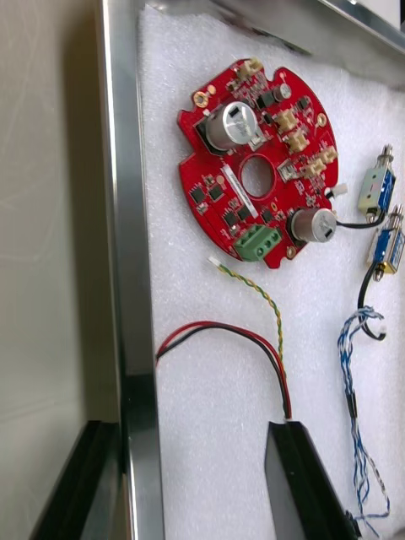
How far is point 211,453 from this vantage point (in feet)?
0.532

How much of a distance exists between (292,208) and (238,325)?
0.216 ft

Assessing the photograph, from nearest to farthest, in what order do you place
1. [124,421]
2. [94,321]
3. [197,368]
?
[124,421]
[94,321]
[197,368]

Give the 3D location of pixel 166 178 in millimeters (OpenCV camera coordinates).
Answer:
(-12, -39, 143)

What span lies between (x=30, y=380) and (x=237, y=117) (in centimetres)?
12.7

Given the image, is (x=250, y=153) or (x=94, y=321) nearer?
(x=94, y=321)

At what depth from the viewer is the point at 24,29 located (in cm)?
11.3

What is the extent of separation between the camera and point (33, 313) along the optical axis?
11.7 cm

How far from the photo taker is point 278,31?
0.543 feet

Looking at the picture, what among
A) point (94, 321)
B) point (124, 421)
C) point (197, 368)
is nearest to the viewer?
point (124, 421)

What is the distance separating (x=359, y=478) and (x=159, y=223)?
23.9cm

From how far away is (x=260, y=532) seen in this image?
18.2 centimetres

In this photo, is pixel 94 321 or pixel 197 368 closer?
pixel 94 321

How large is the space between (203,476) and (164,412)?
0.043 metres

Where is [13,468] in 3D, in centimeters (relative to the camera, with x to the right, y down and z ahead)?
(-6.3, 7.0, 11.5)

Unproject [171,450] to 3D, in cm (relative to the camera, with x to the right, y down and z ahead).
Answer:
(-1.1, 8.2, 15.0)

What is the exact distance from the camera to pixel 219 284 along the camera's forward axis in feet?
0.529

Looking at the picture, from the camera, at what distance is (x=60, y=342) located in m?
0.122

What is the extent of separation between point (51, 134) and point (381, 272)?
8.49 inches

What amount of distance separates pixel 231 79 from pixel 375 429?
25.7cm

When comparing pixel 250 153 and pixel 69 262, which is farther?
pixel 250 153

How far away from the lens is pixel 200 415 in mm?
158

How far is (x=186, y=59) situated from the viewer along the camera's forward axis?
14.6 cm
